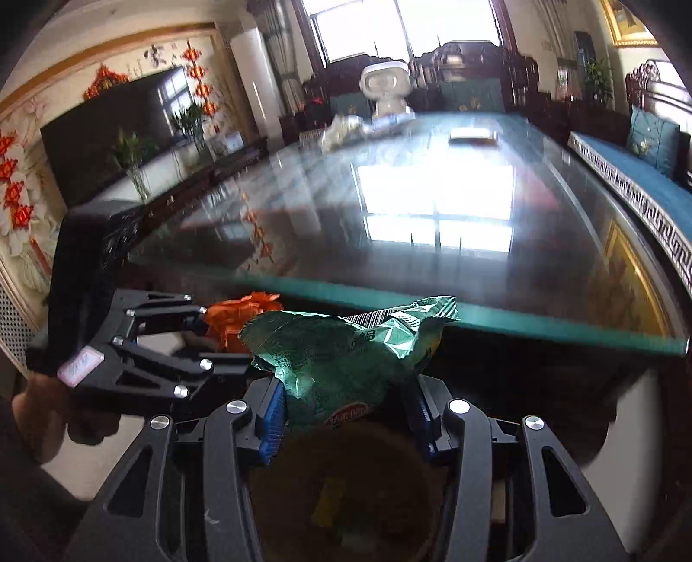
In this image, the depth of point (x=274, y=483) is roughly 0.350 m.
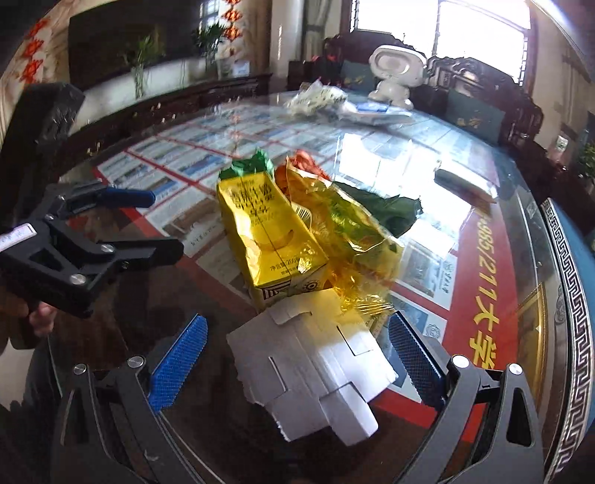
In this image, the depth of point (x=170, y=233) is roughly 0.201 m.
